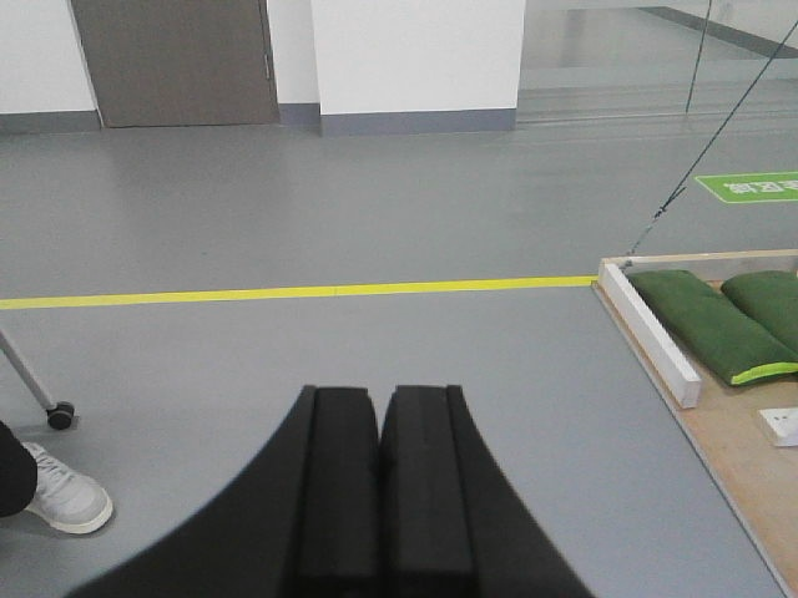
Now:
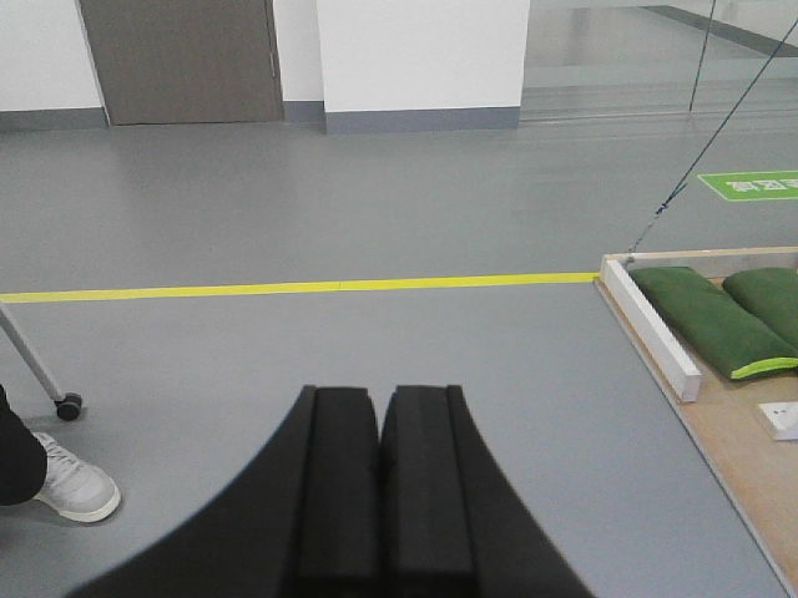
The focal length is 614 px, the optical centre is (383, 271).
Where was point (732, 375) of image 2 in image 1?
[732, 381]
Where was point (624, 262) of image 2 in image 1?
[622, 265]
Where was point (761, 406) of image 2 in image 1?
[761, 412]
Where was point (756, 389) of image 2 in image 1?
[756, 395]
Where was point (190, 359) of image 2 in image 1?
[183, 366]
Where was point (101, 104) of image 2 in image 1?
[95, 106]
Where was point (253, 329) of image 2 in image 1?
[248, 335]
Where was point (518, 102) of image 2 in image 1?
[514, 104]
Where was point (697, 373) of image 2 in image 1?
[697, 378]
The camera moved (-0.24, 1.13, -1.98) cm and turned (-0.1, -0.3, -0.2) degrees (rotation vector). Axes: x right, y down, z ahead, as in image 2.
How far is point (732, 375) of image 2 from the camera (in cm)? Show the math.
Match in image 1: (732, 381)
Lens distortion: small
With the camera's turn undone = (732, 381) rotated by (0.1, 0.3, 0.2) degrees = (736, 381)
Shift in y = 381 − 375 = 6 px, too small to triangulate
Depth ≈ 136.3 cm
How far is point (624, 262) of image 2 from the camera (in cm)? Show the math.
Match in image 1: (622, 265)
Lens distortion: small
With the camera's turn undone = (622, 265) rotated by (0.1, 0.3, 0.2) degrees = (626, 265)
Shift in y = 265 − 262 = 3 px, too small to triangulate
Depth ≈ 172.7 cm
